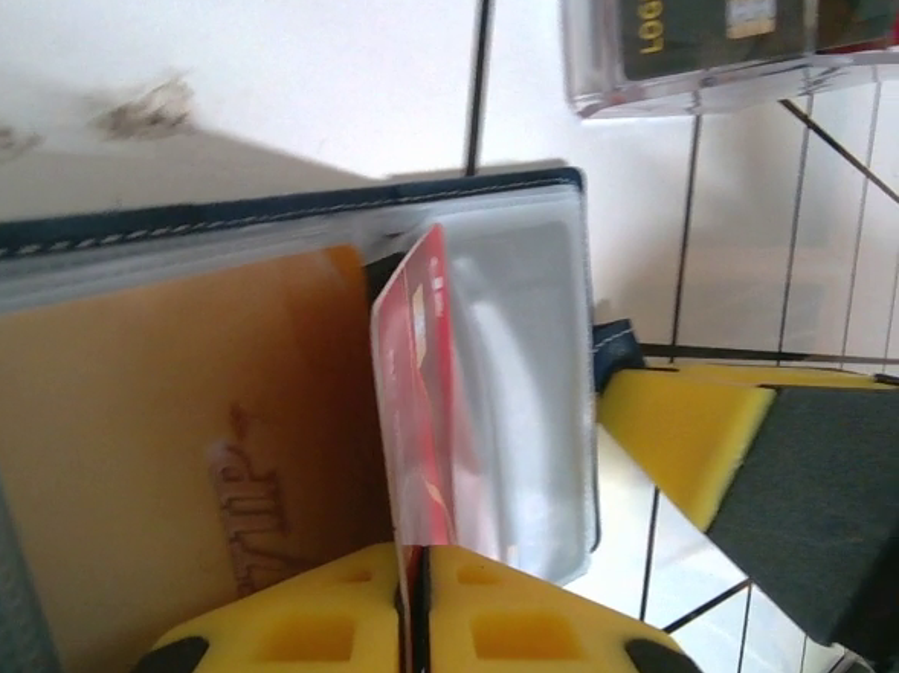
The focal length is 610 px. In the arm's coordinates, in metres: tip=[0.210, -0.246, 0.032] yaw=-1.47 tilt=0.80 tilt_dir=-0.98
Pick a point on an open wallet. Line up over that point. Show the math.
Open wallet: at (228, 228)
Going straight down, the gripper lands at: (326, 525)
Gap right in the picture ≈ -0.021 m
Gap up in the picture ≈ 0.053 m
Picture right, in the arm's axes = (cos(yaw), sin(yaw)) = (cos(-1.47), sin(-1.47)) = (0.101, -0.995)
Picture up, in the arm's axes = (-sin(yaw), cos(yaw)) = (0.995, 0.101)
Move = gap right · picture right + gap up · picture up = -0.021 · (0.101, -0.995) + 0.053 · (0.995, 0.101) = (0.051, 0.026) m
Goal = tip + move = (0.210, -0.246) + (0.051, 0.026) = (0.261, -0.220) m
Length of the move = √(0.051² + 0.026²) = 0.057 m
Lined up already (within 0.02 m)? 0.057 ≥ 0.02, so no
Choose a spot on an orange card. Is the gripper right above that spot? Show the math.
Orange card: at (153, 470)
Going straight down, the gripper lands at: (326, 525)
Gap right in the picture ≈ -0.034 m
Gap up in the picture ≈ 0.021 m
Picture right, in the arm's axes = (cos(yaw), sin(yaw)) = (cos(-1.47), sin(-1.47)) = (0.101, -0.995)
Picture up, in the arm's axes = (-sin(yaw), cos(yaw)) = (0.995, 0.101)
Move = gap right · picture right + gap up · picture up = -0.034 · (0.101, -0.995) + 0.021 · (0.995, 0.101) = (0.017, 0.036) m
Goal = tip + move = (0.210, -0.246) + (0.017, 0.036) = (0.227, -0.210) m
Length of the move = √(0.017² + 0.036²) = 0.040 m
Lined up (within 0.02 m)? 0.040 ≥ 0.02, so no
